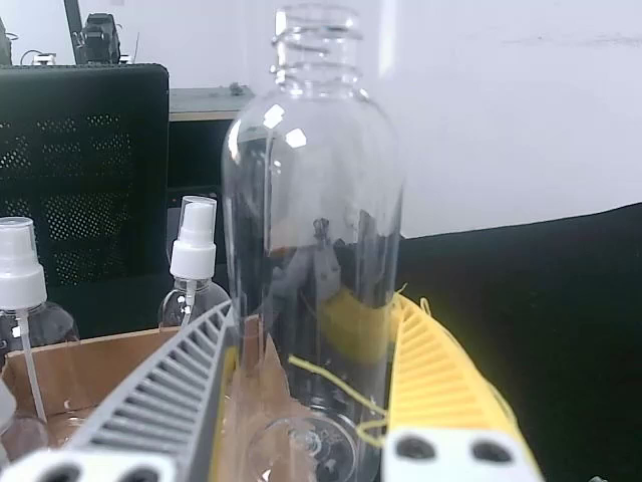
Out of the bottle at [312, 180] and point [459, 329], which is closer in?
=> bottle at [312, 180]
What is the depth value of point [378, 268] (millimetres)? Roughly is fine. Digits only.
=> 106
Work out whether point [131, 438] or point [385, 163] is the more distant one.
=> point [385, 163]
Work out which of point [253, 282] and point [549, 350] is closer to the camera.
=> point [253, 282]
